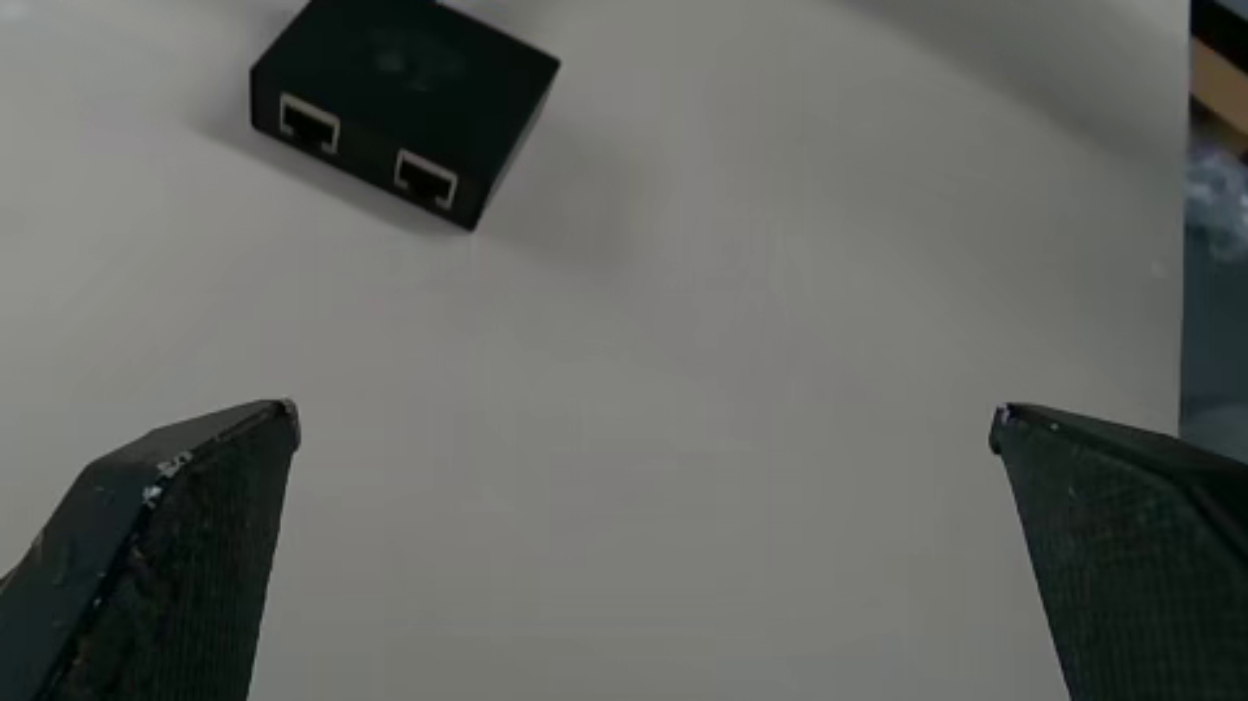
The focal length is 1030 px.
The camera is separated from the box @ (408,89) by 20.1 centimetres.
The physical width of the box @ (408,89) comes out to 5.1 centimetres.
